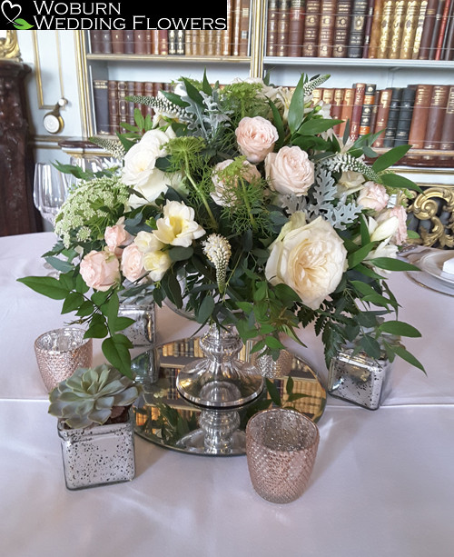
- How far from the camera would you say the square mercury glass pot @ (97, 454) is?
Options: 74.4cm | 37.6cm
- 74.4cm
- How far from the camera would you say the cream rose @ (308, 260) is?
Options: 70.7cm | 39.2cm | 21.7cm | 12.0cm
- 70.7cm
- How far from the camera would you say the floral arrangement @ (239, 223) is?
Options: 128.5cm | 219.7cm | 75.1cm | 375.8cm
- 75.1cm
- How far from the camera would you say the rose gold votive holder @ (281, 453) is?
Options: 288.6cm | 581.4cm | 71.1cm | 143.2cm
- 71.1cm
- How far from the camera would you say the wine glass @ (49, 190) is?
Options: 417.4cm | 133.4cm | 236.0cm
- 133.4cm
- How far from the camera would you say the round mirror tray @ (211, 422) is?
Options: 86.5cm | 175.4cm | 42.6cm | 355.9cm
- 86.5cm
